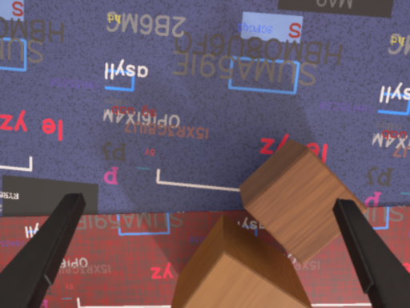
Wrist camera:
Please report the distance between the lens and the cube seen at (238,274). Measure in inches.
6 inches.
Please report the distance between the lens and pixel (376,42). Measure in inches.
8 inches.
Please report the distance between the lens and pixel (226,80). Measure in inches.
8 inches.
